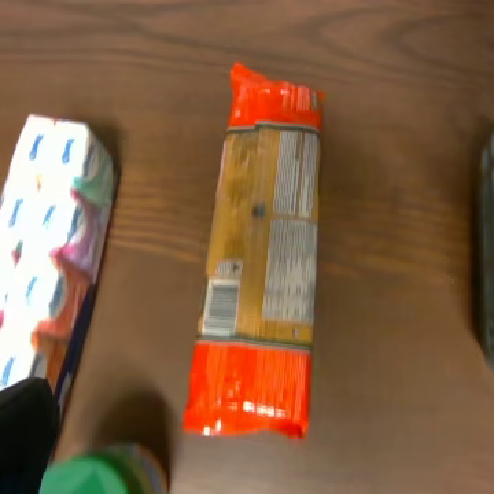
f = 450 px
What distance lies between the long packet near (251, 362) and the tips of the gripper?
I estimate 23.6 cm.
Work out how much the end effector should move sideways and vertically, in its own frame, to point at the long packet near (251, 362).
Move 1.2 cm left and 14.6 cm down.
